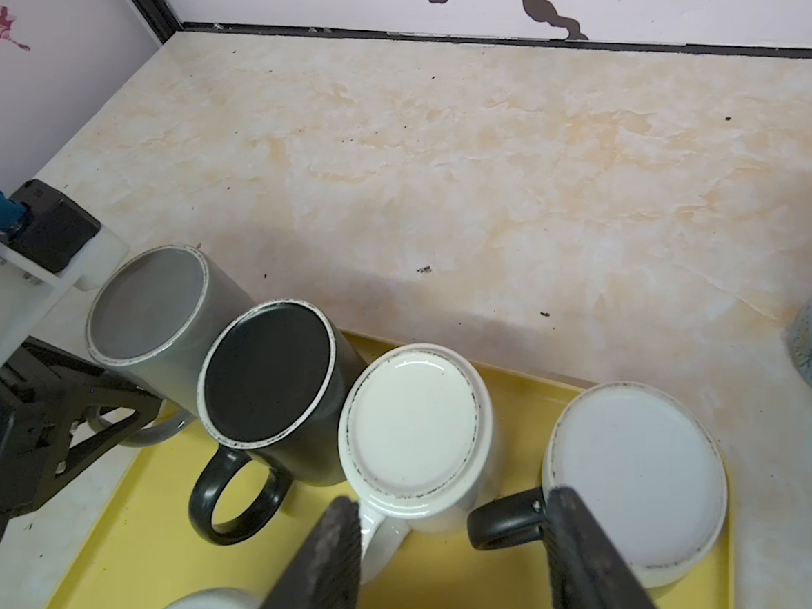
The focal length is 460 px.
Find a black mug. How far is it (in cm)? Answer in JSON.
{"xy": [279, 373], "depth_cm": 25.0}
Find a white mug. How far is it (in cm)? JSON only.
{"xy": [417, 434], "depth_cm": 23.4}
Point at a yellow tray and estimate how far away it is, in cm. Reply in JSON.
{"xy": [145, 560], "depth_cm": 30.2}
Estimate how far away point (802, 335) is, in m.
0.280
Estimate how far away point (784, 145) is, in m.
0.387
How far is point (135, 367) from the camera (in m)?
0.251
